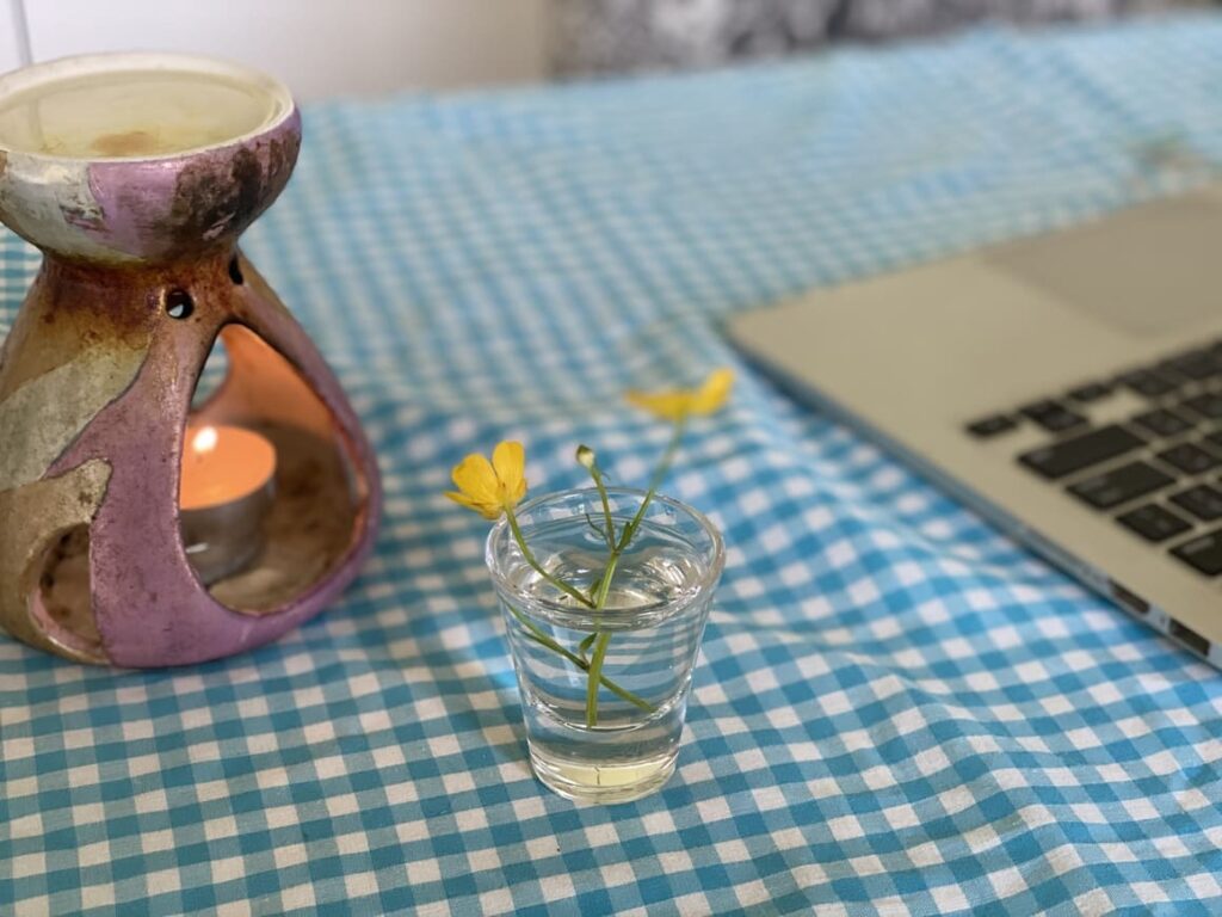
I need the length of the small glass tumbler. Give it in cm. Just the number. 6.3
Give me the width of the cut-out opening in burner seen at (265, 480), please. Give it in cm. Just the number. 4.2
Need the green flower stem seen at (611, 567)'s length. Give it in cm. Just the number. 6.4
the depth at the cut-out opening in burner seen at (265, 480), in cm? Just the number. 49.6
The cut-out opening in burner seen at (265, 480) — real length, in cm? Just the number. 6.5
